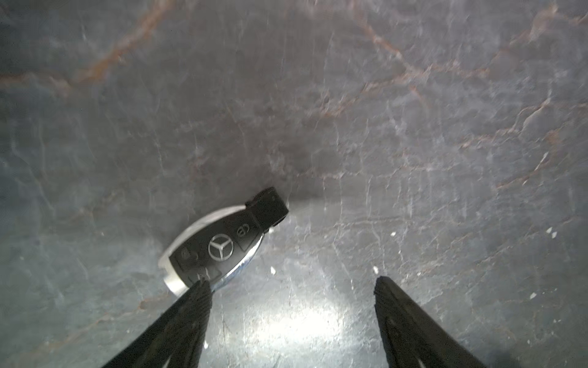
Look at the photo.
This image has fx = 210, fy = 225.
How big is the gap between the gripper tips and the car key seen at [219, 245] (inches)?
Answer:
1.7 inches
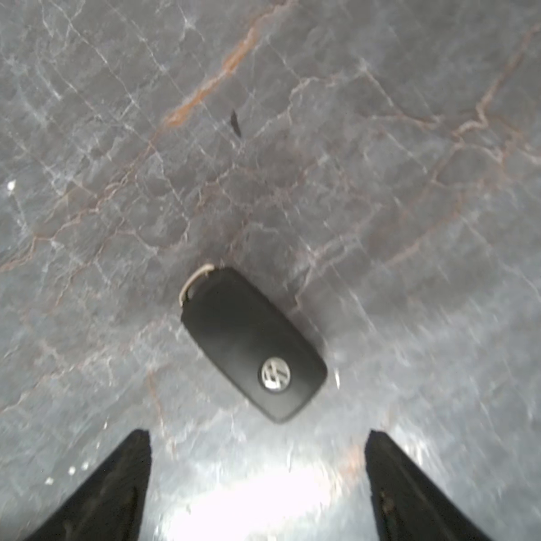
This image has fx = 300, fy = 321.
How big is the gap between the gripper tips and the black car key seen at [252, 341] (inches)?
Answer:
1.4 inches
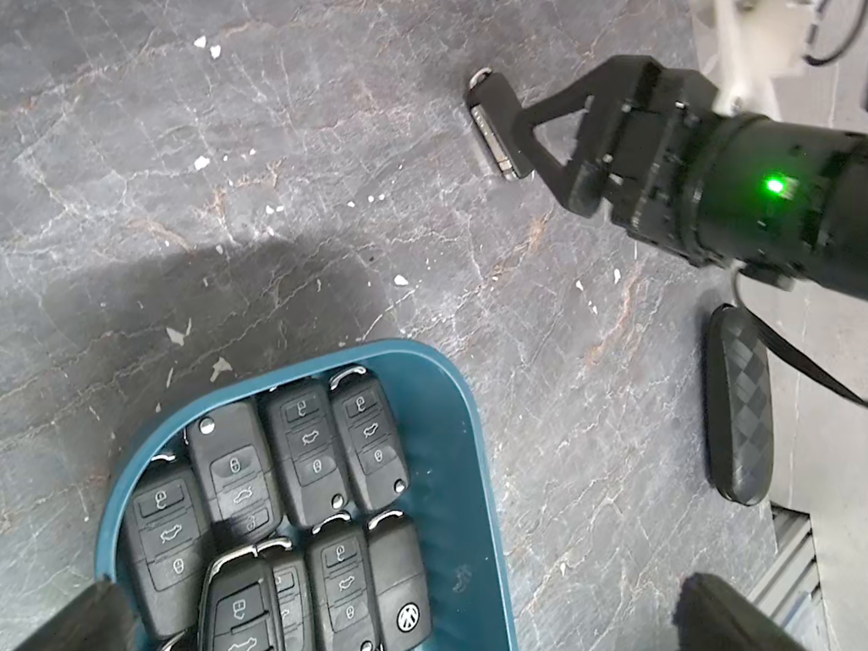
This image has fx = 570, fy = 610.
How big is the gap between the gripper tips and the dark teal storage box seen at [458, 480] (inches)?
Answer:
7.6 inches
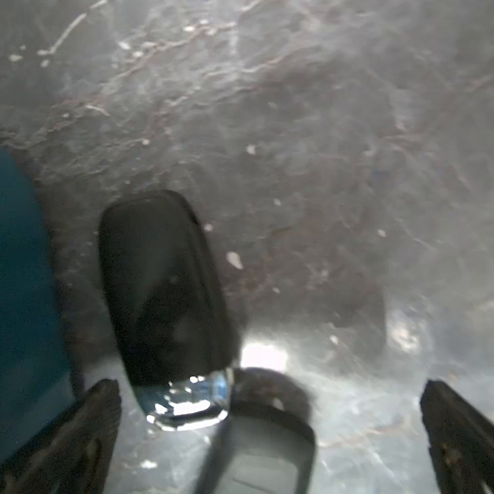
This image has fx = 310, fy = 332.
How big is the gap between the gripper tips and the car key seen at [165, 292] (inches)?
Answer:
1.8 inches
